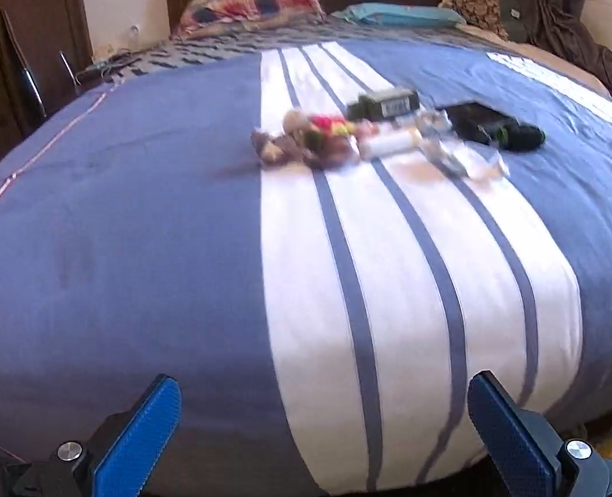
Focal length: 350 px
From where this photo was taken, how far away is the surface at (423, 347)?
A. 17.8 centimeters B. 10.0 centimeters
A. 17.8 centimeters
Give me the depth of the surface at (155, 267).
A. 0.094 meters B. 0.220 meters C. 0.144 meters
B. 0.220 meters
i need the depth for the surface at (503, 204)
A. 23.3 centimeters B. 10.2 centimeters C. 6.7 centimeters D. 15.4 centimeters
A. 23.3 centimeters
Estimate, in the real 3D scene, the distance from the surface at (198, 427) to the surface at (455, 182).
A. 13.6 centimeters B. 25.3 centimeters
B. 25.3 centimeters
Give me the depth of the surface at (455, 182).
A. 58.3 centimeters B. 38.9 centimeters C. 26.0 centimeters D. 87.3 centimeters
C. 26.0 centimeters
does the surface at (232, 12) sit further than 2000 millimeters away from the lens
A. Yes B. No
B. No
